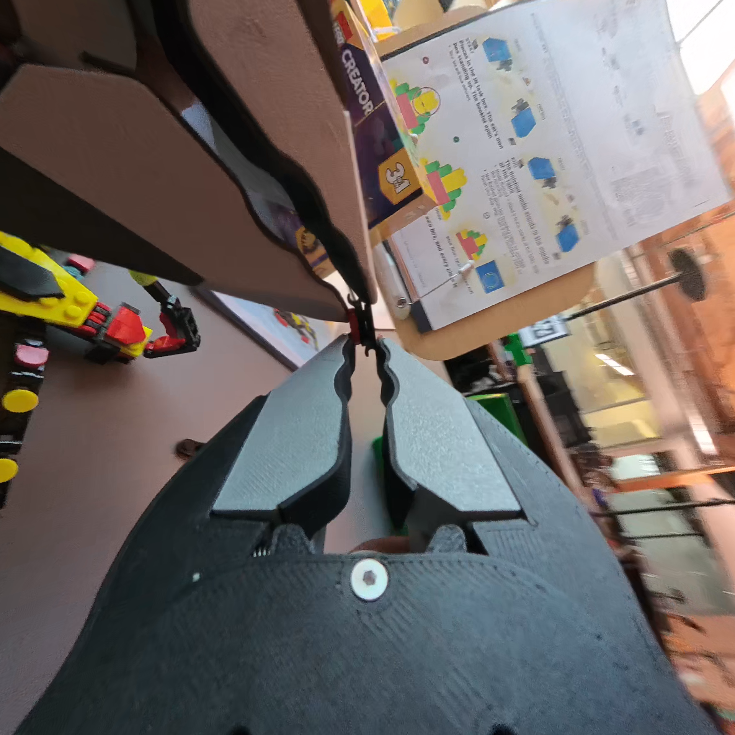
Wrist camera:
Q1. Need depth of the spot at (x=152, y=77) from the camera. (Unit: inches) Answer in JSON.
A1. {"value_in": 3.1}

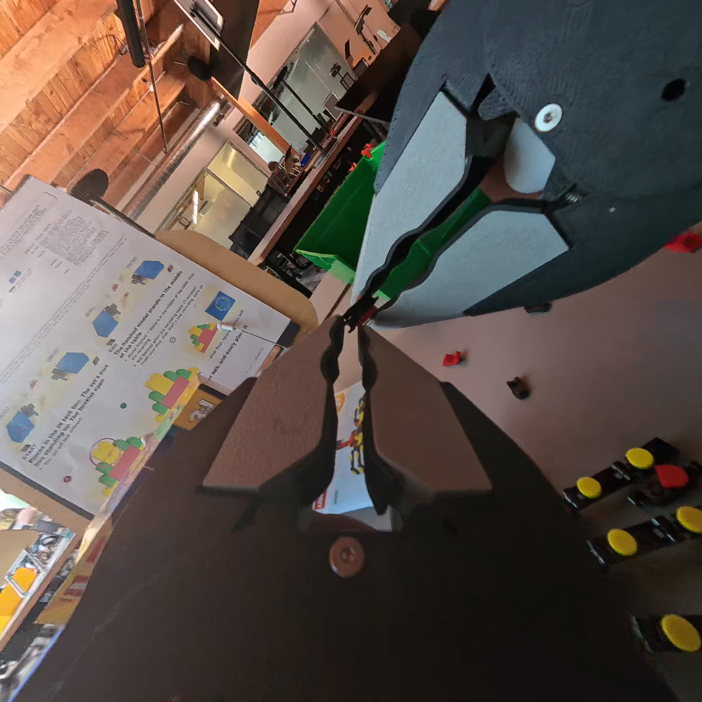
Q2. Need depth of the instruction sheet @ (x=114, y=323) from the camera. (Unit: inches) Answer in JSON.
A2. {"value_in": 13.4}

